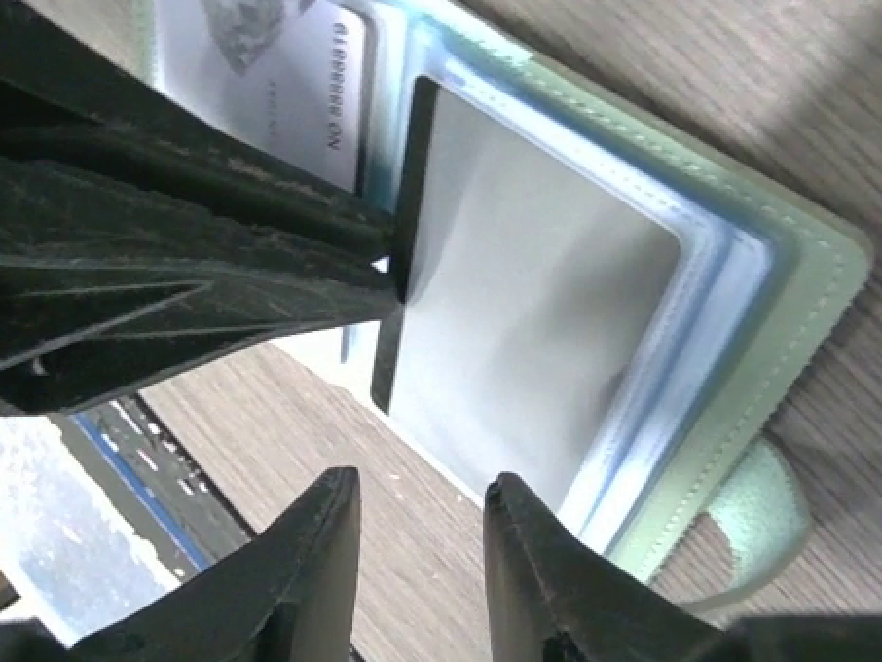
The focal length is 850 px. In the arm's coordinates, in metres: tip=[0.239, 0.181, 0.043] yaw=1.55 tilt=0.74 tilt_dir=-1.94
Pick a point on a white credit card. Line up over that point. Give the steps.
White credit card: pixel (263, 45)
Spot straight below the gripper: (516, 410)
Error right in the picture ~ -0.061 m
Error up in the picture ~ 0.061 m
Picture right, in the arm's axes = (cos(yaw), sin(yaw)) = (cos(1.55), sin(1.55)) = (0.021, 1.000)
Picture up, in the arm's axes = (-sin(yaw), cos(yaw)) = (-1.000, 0.021)
Move = error right * picture right + error up * picture up = -0.061 * (0.021, 1.000) + 0.061 * (-1.000, 0.021) = (-0.062, -0.060) m
New position = tip + move = (0.239, 0.181) + (-0.062, -0.060) = (0.177, 0.121) m
Length of the move = sqrt((-0.062)**2 + (-0.060)**2) = 0.086 m
Lined up before the move (within 0.02 m)? 0.086 >= 0.02, so no
